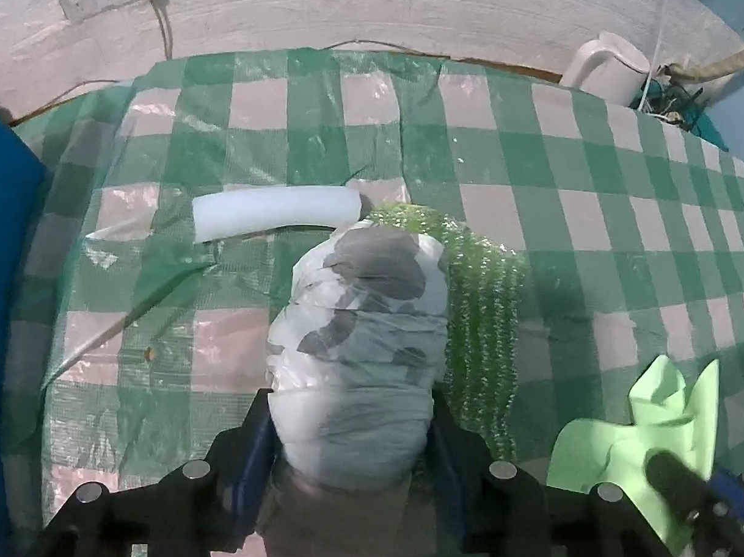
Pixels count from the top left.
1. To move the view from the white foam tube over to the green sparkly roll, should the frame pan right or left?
right
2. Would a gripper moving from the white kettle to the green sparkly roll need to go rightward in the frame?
no
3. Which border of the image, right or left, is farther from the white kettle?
left
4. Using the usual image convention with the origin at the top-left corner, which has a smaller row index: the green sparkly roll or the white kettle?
the white kettle
